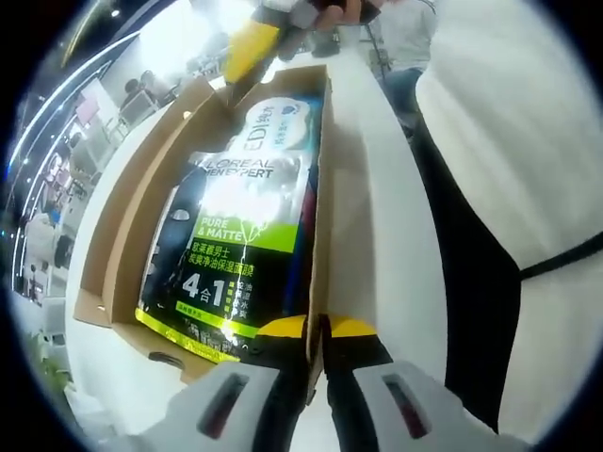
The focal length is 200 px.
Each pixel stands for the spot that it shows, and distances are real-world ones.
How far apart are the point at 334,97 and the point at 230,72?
0.253 meters

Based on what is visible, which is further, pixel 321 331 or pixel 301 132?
pixel 301 132

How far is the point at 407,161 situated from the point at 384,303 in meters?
0.159

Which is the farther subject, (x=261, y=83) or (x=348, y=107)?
(x=348, y=107)

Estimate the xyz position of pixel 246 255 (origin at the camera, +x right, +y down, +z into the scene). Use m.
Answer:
(-0.039, 0.015, 0.114)

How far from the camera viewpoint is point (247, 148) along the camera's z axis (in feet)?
0.514

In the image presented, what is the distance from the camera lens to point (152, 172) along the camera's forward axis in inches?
5.29

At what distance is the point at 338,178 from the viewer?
0.207 metres

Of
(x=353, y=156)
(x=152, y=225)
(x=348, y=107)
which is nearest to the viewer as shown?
(x=152, y=225)

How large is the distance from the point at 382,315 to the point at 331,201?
116 mm

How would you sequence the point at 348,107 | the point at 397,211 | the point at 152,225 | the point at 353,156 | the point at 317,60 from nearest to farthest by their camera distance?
the point at 152,225 < the point at 397,211 < the point at 353,156 < the point at 348,107 < the point at 317,60

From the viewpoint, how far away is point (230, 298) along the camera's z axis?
10.4cm

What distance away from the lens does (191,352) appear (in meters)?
0.090

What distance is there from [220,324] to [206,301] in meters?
0.017

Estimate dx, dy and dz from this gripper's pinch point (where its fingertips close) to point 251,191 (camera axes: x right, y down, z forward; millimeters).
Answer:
(-40, -77, 8)

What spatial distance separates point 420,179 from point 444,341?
165 millimetres

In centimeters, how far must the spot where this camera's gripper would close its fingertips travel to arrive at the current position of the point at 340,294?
4.1

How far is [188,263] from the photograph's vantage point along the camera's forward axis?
11.6cm

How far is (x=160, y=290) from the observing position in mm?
110

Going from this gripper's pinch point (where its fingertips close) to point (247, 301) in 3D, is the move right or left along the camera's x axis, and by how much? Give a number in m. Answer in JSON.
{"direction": "left", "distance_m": 0.034}

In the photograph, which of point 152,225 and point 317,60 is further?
point 317,60

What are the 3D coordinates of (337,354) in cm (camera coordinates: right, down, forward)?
(1.1, 5.3, 7.2)

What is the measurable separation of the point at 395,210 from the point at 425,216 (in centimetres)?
3.2

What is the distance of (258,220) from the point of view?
0.404 feet

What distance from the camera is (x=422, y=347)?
123 mm

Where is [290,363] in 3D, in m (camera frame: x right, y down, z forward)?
(-0.008, 0.051, 0.064)

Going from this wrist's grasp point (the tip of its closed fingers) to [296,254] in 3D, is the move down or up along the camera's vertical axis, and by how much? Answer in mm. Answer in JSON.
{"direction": "up", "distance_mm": 37}
